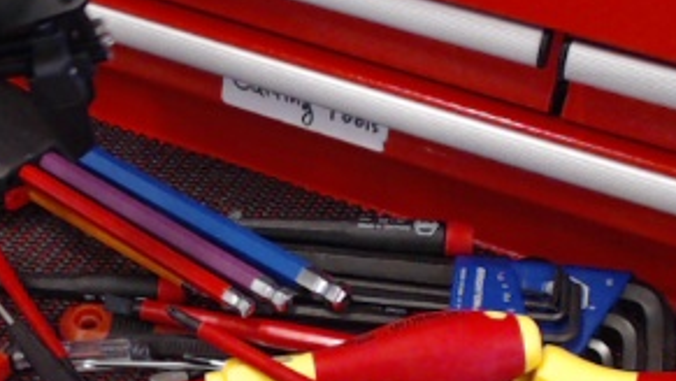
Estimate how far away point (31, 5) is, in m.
0.43
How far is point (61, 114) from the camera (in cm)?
46.3
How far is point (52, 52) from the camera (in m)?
0.44
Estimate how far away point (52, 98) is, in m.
0.46
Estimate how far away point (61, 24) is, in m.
0.44
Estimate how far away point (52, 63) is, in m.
0.44
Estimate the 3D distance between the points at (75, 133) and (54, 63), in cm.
3.7
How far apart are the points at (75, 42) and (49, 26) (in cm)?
0.9
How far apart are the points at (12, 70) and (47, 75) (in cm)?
1.9
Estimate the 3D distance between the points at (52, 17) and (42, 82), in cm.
2.4
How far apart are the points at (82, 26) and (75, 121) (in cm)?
3.7
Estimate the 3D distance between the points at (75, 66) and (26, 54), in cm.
1.6
